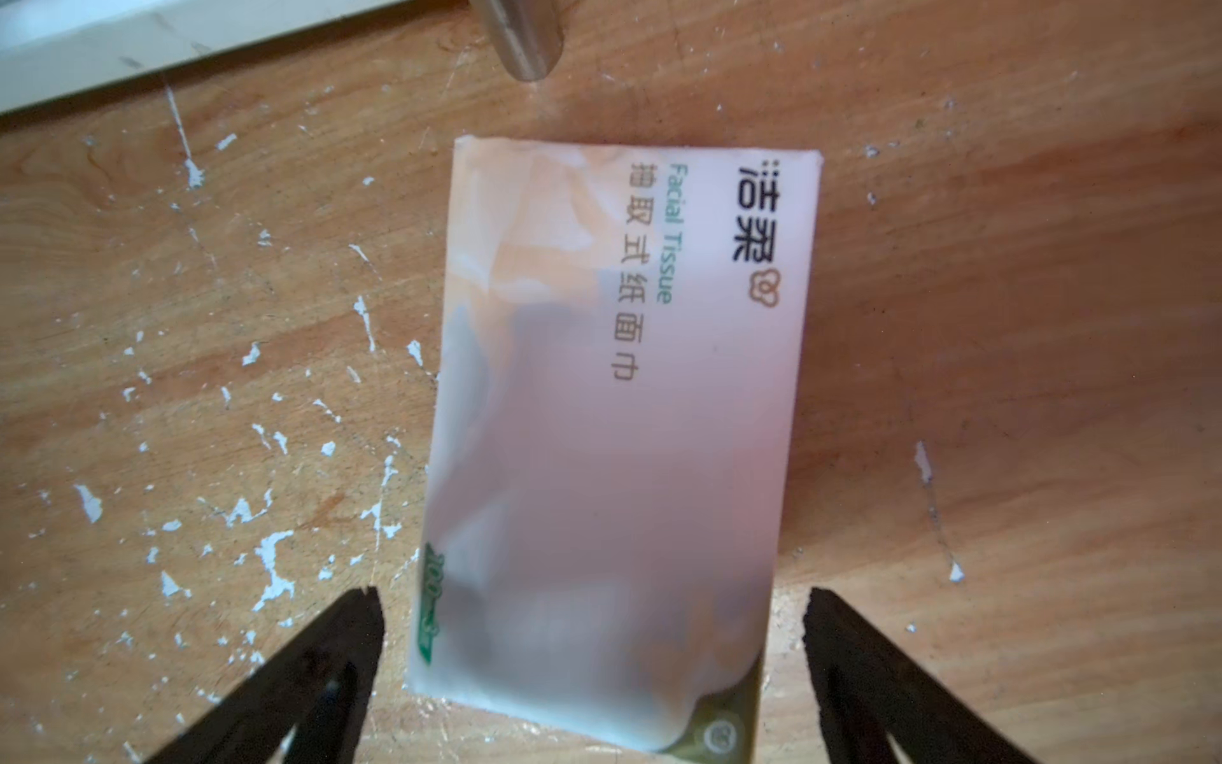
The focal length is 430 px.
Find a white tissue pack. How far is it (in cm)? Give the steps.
Location: (615, 396)
Opposite edges: (434, 422), (788, 461)
Span in the image = sqrt((788 - 434)^2 + (461 - 422)^2) = 356 px
Real span: about 8.4 cm
Depth = focal length * real span / span in the image = 430 * 8.4 / 356 = 10.1 cm
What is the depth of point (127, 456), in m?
0.19
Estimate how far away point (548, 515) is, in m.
0.10
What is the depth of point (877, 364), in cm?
14.1
